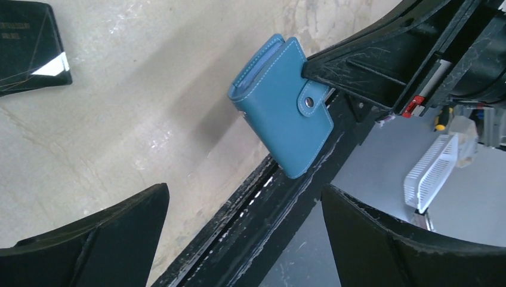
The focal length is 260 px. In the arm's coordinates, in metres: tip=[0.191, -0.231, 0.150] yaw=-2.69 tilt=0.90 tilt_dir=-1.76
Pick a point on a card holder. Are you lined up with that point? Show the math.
Card holder: pixel (278, 98)
Spot straight below the gripper: (162, 151)
Offset right in the image ≈ 0.056 m
Offset up in the image ≈ 0.052 m
Image right, in the arm's axes = (cos(yaw), sin(yaw)) = (cos(-2.69), sin(-2.69)) = (-0.900, -0.436)
Image up, in the arm's axes = (-sin(yaw), cos(yaw)) = (0.436, -0.900)
Move = offset right * image right + offset up * image up = 0.056 * (-0.900, -0.436) + 0.052 * (0.436, -0.900) = (-0.028, -0.071) m
Target = tip + move = (0.191, -0.231) + (-0.028, -0.071) = (0.163, -0.302) m
Length of the move = sqrt((-0.028)^2 + (-0.071)^2) = 0.076 m
Lined up (within 0.02 m)? 0.076 >= 0.02, so no
